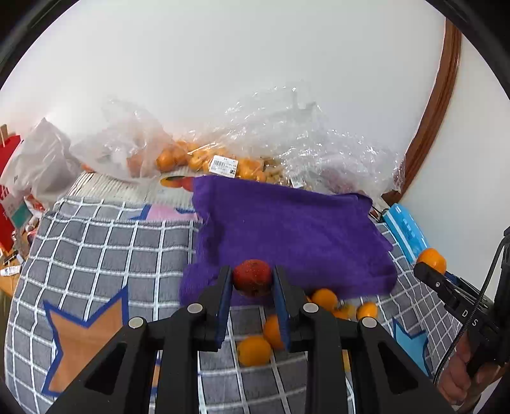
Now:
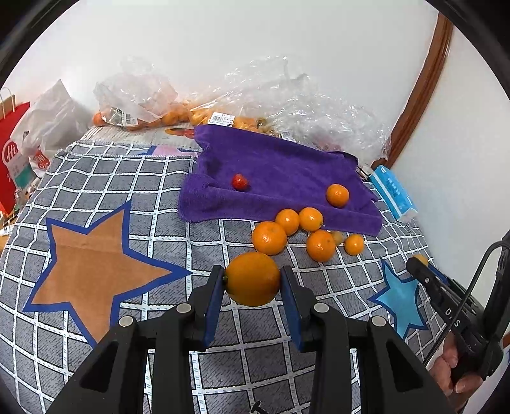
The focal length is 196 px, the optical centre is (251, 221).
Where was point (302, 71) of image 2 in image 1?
[311, 98]
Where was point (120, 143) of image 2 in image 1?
[111, 201]
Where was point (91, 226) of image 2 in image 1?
[90, 320]
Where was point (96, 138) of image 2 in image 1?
[86, 190]
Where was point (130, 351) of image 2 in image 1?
on the gripper
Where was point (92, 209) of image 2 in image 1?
[88, 295]
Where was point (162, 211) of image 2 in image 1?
[163, 305]
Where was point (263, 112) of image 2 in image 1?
[269, 150]
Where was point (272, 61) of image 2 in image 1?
[279, 93]
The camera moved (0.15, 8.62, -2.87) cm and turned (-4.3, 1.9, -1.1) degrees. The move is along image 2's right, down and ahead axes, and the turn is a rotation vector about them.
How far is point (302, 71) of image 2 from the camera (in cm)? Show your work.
In image 1: (311, 98)
Lens distortion: too large to triangulate
Estimated depth ≈ 40.4 cm
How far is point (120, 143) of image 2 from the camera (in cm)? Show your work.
In image 1: (111, 201)
Lens distortion: too large to triangulate
Estimated depth ≈ 28.0 cm
